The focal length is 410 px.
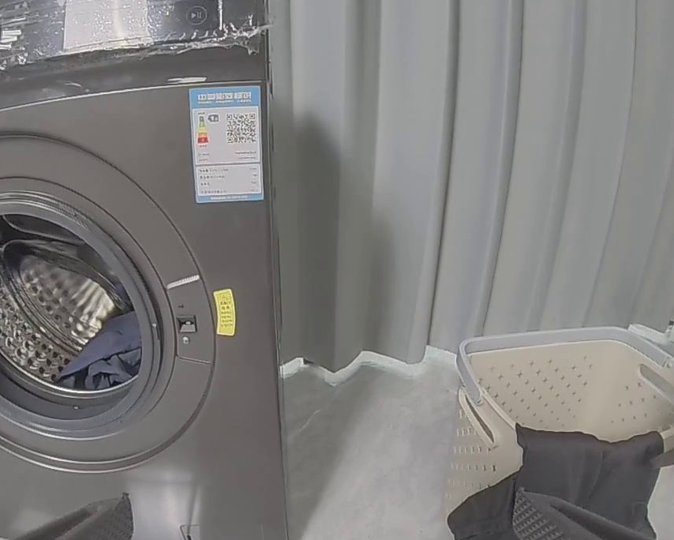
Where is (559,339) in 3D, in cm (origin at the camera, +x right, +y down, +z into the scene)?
(40.1, 12.1, 68.0)

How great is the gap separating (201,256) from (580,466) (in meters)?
0.49

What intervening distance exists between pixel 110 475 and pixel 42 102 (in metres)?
0.49

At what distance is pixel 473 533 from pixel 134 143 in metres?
0.61

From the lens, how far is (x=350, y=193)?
97.3cm

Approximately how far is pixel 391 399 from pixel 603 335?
1.826ft

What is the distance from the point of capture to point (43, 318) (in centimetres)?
68.7

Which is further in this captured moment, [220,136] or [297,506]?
[297,506]

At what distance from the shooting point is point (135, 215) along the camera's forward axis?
389 mm

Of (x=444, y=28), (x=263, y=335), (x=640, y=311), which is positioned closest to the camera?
(x=263, y=335)

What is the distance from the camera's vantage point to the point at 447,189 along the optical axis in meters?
1.05

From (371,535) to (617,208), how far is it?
1.21 m

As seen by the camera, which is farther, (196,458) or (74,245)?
(74,245)

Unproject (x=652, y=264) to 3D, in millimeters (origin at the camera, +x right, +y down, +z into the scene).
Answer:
(1143, -33, 1276)

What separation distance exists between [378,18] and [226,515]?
42.22 inches

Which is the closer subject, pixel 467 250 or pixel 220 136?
pixel 220 136

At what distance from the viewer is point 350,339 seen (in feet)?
3.70

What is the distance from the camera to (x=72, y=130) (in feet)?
1.13

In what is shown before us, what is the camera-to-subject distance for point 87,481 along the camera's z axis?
19.29 inches

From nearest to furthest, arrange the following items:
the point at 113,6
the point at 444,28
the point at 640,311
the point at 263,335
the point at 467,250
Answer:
the point at 113,6 < the point at 263,335 < the point at 444,28 < the point at 467,250 < the point at 640,311

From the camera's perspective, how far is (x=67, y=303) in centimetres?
71.0

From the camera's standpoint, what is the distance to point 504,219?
3.683 feet

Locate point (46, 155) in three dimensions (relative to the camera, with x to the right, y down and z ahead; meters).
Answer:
(-0.293, -0.122, 0.353)
